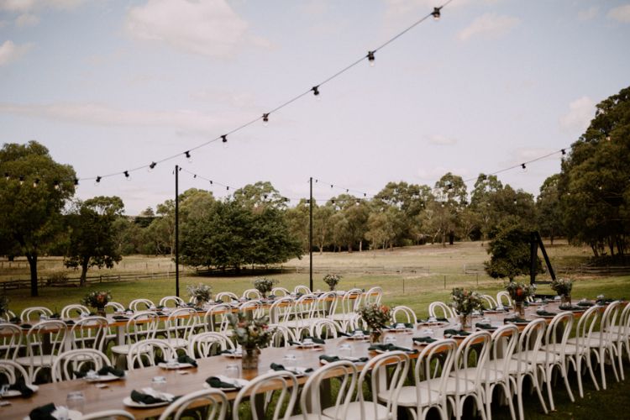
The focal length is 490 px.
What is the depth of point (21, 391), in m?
3.266
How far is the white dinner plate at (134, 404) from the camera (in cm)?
300.0
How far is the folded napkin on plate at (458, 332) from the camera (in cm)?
541.0
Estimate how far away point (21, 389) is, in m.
3.295
